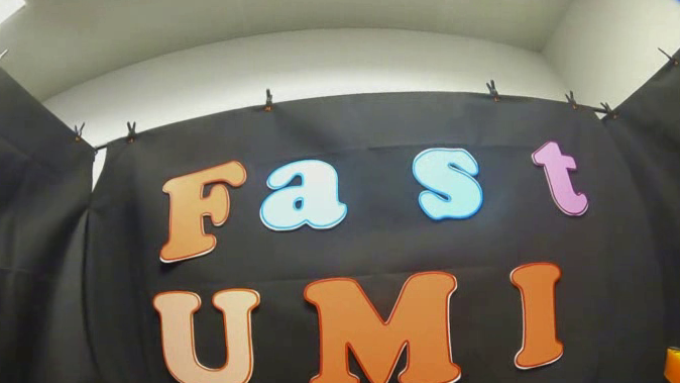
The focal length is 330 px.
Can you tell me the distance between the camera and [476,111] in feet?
2.463

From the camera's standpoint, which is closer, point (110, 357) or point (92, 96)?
point (110, 357)

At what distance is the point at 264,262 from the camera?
0.592 metres

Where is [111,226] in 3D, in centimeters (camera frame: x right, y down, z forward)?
(-56.7, 6.6, 65.7)

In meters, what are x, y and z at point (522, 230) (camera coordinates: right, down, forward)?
(0.370, 0.070, 0.579)

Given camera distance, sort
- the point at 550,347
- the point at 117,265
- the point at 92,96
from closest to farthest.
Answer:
the point at 550,347 < the point at 117,265 < the point at 92,96

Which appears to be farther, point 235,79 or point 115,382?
point 235,79

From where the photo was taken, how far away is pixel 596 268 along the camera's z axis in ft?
1.695

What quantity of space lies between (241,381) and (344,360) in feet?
0.698

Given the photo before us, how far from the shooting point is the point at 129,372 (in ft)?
1.670

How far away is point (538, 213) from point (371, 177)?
0.367m

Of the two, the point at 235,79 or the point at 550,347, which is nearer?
the point at 550,347

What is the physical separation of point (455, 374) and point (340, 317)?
0.243m

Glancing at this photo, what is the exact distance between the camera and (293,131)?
732 millimetres

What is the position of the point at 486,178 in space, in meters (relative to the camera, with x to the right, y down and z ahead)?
(0.313, -0.046, 0.648)

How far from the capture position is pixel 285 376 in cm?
49.3

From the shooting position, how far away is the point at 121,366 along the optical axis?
1.681 ft

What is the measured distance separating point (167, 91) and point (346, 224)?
103.2 cm

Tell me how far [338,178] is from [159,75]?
3.554ft

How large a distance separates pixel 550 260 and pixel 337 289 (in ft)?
1.416

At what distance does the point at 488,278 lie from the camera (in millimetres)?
536

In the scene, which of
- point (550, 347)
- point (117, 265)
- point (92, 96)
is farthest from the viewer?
point (92, 96)

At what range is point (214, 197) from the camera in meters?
0.664
